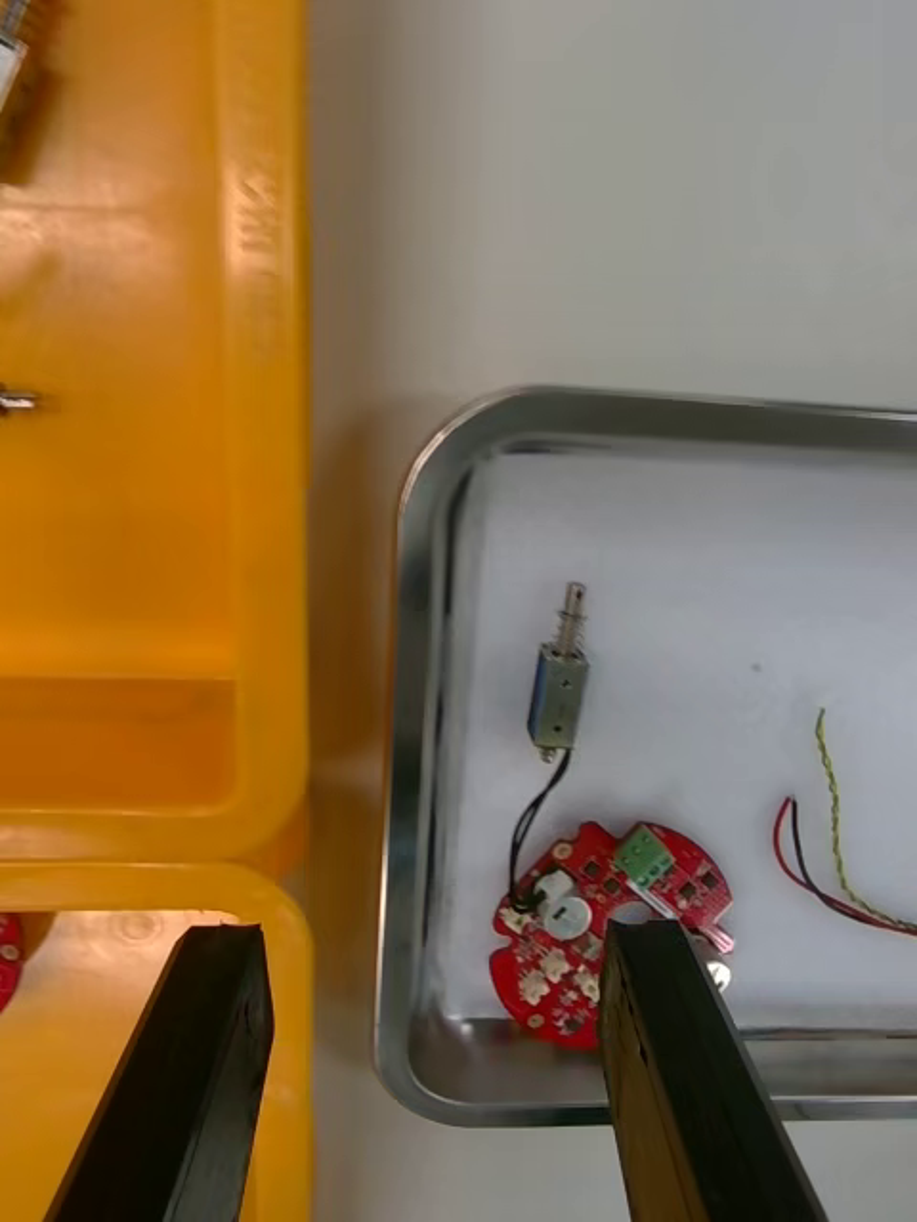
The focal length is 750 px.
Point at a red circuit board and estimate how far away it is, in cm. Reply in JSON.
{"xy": [545, 986], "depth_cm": 26.7}
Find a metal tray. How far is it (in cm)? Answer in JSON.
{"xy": [763, 569], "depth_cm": 24.2}
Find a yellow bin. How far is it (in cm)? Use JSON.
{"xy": [153, 548], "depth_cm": 22.6}
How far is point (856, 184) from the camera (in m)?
0.215
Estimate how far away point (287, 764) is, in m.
0.178
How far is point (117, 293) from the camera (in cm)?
20.6
